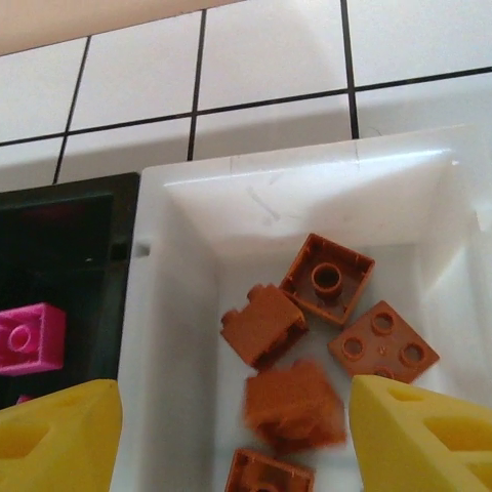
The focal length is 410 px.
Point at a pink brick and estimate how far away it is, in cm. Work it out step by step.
Location: (27, 342)
Edge pixels: (24, 373), (28, 305)
Apparent size = √((28 - 24)² + (373 - 305)²) = 68 px
Actual size ≈ 3.5 cm
Depth = focal length · actual size / apparent size = 410 · 3.5 / 68 = 21.1 cm
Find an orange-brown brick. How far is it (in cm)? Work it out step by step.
Location: (293, 407)
Edge pixels: (245, 418), (338, 397)
Apparent size = √((338 - 245)² + (418 - 397)²) = 95 px
Actual size ≈ 3.8 cm
Depth = focal length · actual size / apparent size = 410 · 3.8 / 95 = 16.4 cm
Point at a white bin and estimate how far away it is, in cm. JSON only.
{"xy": [412, 200], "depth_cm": 15.3}
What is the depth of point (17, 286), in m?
0.237
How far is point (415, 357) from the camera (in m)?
0.161
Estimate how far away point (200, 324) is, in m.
0.178
